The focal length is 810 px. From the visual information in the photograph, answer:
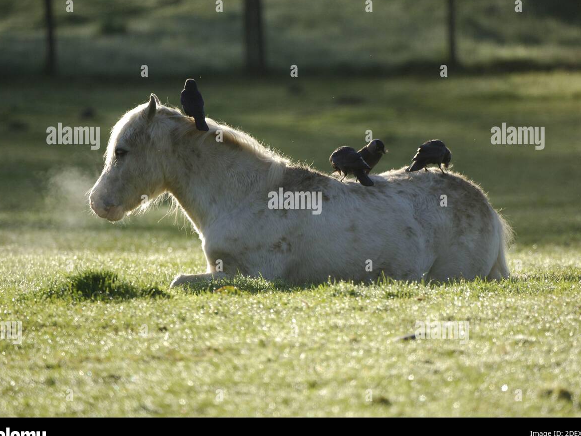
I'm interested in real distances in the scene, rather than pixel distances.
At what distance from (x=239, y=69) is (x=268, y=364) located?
4865 centimetres

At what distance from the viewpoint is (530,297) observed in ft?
28.0

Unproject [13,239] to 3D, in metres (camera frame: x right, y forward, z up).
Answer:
(-6.07, 17.81, -0.48)

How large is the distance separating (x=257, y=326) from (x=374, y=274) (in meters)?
2.88

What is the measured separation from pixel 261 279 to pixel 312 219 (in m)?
1.01

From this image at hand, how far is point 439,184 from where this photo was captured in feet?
35.1

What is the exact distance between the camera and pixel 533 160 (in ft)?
107

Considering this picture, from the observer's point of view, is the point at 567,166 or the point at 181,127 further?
the point at 567,166

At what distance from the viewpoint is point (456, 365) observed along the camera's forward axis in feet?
20.7

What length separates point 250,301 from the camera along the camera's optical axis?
326 inches

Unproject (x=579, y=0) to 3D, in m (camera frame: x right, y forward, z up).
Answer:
(25.84, 72.59, 19.48)

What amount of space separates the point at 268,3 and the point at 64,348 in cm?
7003

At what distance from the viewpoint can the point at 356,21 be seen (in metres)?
68.1

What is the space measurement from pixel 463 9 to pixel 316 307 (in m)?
66.9

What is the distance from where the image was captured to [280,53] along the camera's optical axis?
58.9m

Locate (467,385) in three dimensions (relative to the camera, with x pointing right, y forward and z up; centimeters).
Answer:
(129, 590, -122)

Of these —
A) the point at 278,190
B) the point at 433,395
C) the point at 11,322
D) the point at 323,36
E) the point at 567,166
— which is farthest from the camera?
the point at 323,36

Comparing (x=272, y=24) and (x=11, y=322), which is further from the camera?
(x=272, y=24)

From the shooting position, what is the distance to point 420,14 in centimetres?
6878

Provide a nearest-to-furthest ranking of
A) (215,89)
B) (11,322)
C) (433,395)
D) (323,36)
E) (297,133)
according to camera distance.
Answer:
(433,395) < (11,322) < (297,133) < (215,89) < (323,36)

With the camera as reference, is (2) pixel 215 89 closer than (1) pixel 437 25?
Yes

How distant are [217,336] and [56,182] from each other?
22.7 metres

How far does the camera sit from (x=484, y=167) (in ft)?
103
